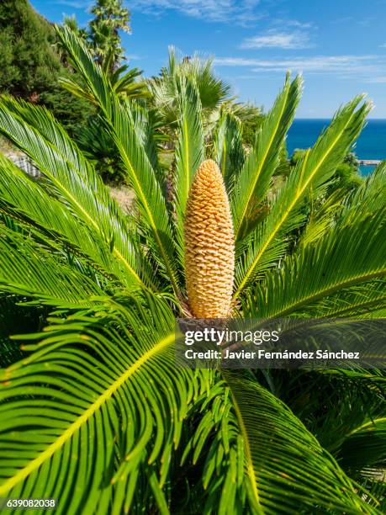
The distance of the palm frond at column 128, row 153 from the frond midrib at column 292, row 204 is about 0.5 m.
The longest side of the cone-shaped yellow cone at column 208, row 244 is approximately 0.4 m.
Ranking the cone-shaped yellow cone at column 208, row 244 and the palm frond at column 128, row 153 by depth, the farther comes out as the palm frond.
